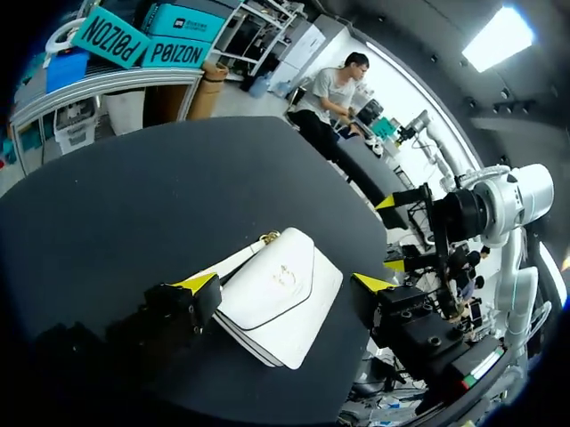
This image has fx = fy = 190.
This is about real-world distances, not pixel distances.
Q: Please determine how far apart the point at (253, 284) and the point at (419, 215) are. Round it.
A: Approximately 512 cm
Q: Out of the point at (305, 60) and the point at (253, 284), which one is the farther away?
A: The point at (305, 60)
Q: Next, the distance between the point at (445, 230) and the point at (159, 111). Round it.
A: Approximately 163 cm
